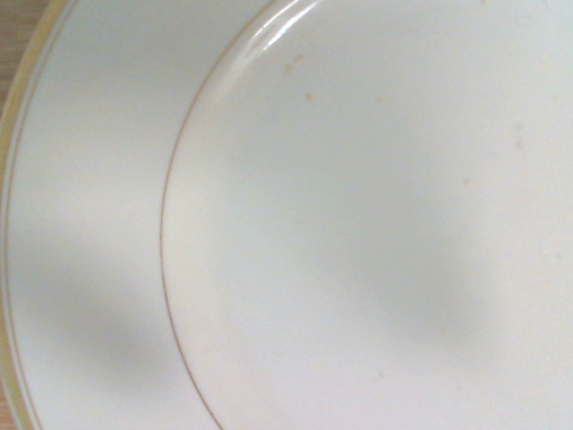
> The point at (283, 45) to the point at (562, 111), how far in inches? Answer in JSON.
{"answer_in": 3.2}
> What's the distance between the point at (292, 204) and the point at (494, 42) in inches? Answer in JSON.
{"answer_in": 2.8}
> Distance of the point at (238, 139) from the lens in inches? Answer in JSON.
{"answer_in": 7.6}
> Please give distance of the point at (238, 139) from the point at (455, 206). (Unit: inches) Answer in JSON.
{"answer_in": 2.5}
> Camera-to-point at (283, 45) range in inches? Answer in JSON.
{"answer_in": 7.6}
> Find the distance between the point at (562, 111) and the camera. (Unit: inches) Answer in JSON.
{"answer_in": 7.5}
